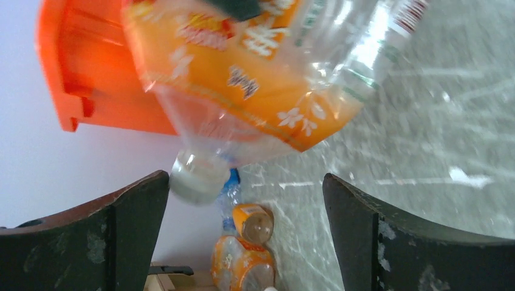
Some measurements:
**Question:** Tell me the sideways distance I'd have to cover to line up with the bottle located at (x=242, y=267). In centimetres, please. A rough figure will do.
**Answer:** left by 2 centimetres

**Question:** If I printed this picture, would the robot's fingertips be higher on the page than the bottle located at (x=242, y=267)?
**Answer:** yes

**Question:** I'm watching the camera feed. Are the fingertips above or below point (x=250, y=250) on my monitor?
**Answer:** above

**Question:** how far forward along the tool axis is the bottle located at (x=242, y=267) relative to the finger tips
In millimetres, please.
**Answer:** roughly 41 millimetres

